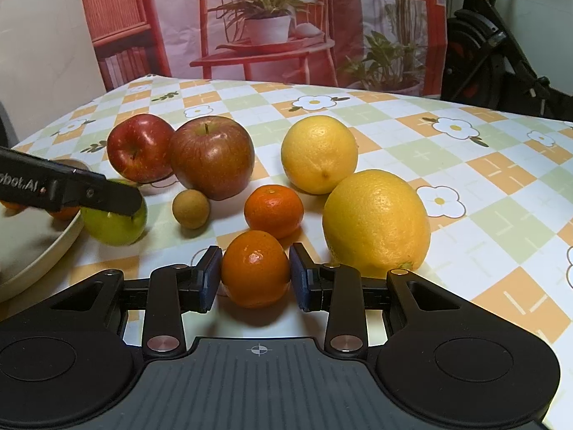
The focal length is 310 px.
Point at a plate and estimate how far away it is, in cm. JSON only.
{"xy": [27, 242], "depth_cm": 21.6}
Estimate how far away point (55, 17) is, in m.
0.913
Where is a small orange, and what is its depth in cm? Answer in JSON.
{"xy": [254, 265], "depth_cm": 12.9}
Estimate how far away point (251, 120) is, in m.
0.366
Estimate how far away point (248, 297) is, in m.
0.128
